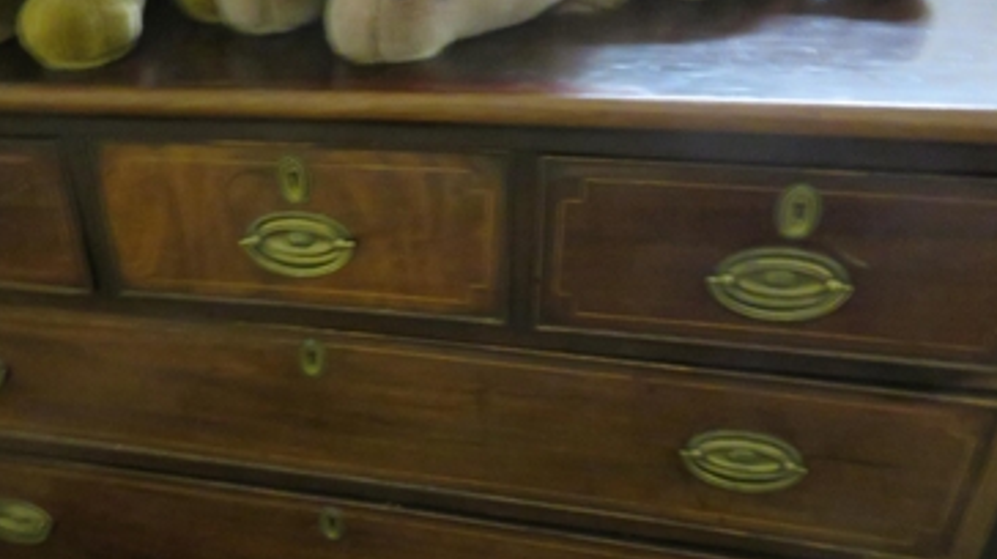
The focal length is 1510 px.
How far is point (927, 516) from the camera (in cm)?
105.2
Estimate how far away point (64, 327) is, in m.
1.181
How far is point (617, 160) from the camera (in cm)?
98.1
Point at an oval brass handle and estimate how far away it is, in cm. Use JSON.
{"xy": [781, 283], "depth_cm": 98.6}
